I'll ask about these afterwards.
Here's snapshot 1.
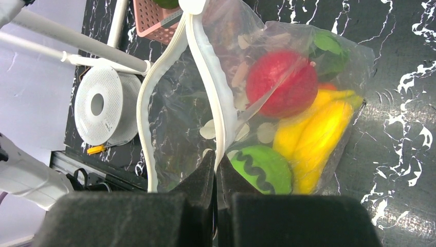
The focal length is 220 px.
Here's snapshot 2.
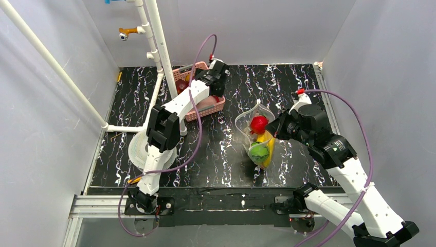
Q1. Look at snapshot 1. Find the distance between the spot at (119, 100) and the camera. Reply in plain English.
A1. The camera is 49.4 cm from the spot at (119, 100).

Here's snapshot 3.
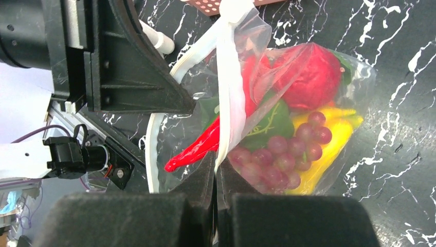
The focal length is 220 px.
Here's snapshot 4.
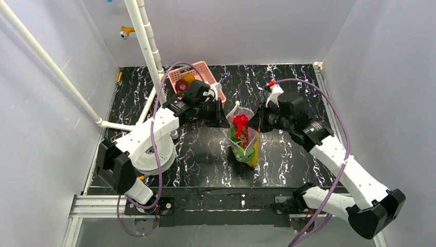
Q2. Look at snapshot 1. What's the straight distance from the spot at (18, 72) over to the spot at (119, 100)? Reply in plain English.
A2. roughly 39.4 cm

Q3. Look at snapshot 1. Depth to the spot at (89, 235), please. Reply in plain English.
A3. Roughly 3.1 cm from the viewpoint.

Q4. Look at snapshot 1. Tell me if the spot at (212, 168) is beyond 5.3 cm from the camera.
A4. Yes.

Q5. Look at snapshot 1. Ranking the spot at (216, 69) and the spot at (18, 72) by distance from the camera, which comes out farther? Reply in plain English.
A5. That's the spot at (18, 72).

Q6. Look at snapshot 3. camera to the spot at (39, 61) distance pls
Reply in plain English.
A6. Around 15.6 cm.

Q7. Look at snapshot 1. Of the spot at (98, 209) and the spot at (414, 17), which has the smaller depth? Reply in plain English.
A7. The spot at (98, 209), by the look of it.

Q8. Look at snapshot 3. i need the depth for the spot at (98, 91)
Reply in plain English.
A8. The camera is 16.6 cm from the spot at (98, 91).

